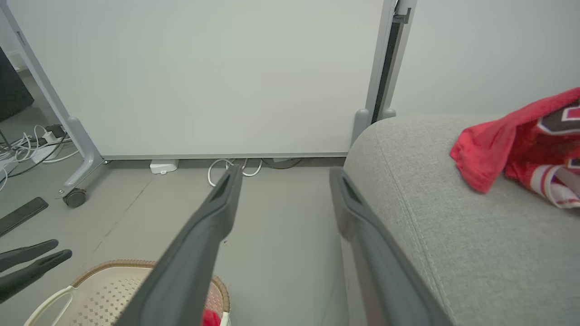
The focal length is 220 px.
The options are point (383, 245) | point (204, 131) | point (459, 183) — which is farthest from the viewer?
point (204, 131)

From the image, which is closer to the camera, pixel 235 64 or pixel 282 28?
pixel 282 28

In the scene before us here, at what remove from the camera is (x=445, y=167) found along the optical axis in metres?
0.265

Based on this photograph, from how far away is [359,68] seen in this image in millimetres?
595

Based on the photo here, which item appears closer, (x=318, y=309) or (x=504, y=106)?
(x=318, y=309)

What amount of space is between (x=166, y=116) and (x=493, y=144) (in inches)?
30.51

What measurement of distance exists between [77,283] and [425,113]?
0.912 m

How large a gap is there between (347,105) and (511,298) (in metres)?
0.577

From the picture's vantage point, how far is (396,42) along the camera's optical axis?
1.813ft

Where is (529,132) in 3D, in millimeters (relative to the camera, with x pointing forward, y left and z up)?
(197, -229, 26)

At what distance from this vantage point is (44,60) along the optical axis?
0.597 m

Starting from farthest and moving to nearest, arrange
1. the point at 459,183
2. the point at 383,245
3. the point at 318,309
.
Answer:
the point at 318,309 > the point at 459,183 > the point at 383,245

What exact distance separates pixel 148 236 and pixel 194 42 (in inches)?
21.35

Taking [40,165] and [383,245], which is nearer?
[383,245]

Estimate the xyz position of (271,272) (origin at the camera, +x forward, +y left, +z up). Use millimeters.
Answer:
(525, 39, -268)

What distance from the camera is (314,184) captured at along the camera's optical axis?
0.761m

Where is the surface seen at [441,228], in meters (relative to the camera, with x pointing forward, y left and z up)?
(0.208, -0.148, -0.066)

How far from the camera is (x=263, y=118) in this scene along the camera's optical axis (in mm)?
695

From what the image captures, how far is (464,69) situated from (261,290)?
76.8cm

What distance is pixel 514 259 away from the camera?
0.168m

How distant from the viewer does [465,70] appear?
581 millimetres

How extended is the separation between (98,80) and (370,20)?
2.538 feet

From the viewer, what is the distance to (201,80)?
62.6 cm
